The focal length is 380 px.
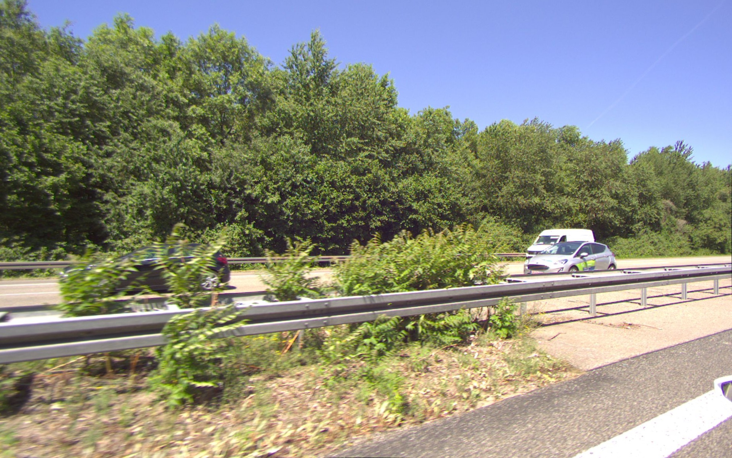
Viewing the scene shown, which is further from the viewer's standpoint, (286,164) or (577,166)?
(577,166)

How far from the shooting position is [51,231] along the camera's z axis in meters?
21.3

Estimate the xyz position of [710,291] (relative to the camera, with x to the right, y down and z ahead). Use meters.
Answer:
(8.85, 1.49, 9.73)

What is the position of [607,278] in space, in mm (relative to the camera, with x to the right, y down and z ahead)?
(4540, 851, 7129)

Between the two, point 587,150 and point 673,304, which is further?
point 587,150

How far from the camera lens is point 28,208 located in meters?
20.0

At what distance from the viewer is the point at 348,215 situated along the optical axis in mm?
28501

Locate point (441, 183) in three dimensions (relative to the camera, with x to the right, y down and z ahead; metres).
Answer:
(7.16, -4.51, 36.81)

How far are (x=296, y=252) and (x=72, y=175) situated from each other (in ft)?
73.3

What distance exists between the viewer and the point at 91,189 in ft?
75.2

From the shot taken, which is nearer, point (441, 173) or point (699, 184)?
point (441, 173)

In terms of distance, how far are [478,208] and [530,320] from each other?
1510 inches

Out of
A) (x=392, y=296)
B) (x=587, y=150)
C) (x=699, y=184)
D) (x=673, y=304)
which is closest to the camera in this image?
(x=392, y=296)

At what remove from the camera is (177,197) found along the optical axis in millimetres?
23190

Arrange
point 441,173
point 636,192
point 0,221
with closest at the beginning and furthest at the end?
point 0,221, point 441,173, point 636,192

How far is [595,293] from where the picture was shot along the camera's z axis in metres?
9.05

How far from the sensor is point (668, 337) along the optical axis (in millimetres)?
5336

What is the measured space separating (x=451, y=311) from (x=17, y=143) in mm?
25142

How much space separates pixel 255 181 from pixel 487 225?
24.9 meters

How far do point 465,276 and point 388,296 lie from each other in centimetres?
167

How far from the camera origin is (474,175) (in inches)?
1678

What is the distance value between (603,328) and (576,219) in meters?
52.8

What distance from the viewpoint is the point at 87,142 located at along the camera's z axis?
2208 cm
